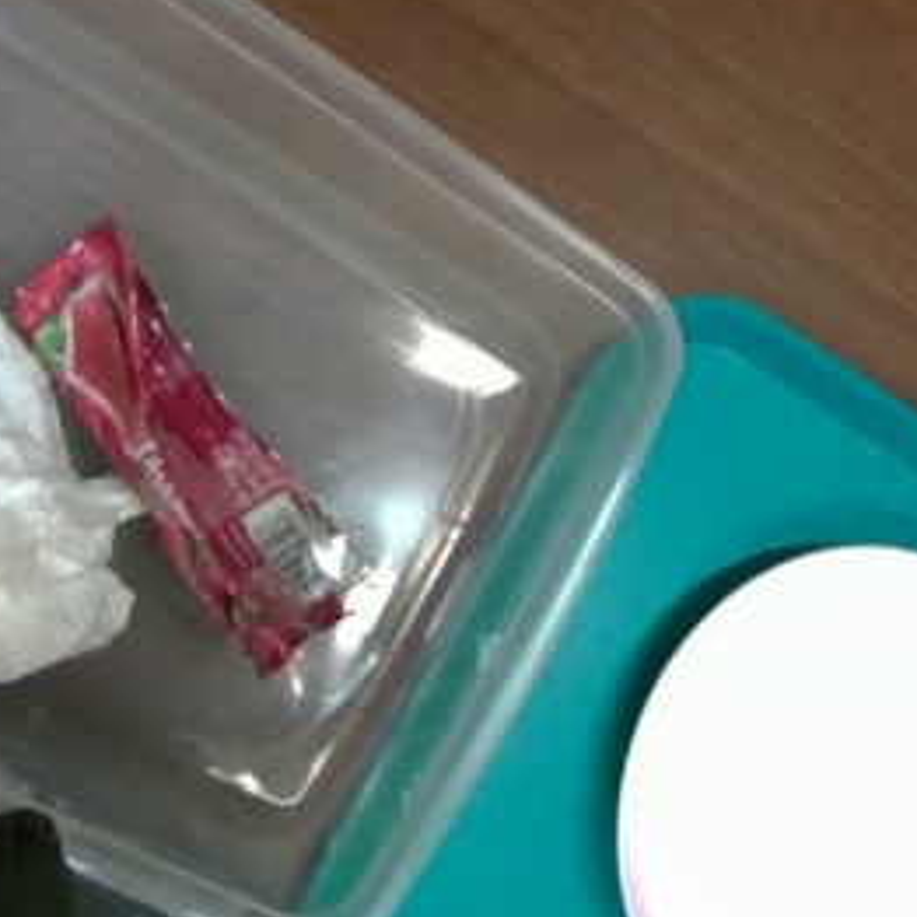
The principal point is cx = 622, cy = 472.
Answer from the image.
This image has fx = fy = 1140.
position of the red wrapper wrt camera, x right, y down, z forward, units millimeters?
(-125, -6, 320)
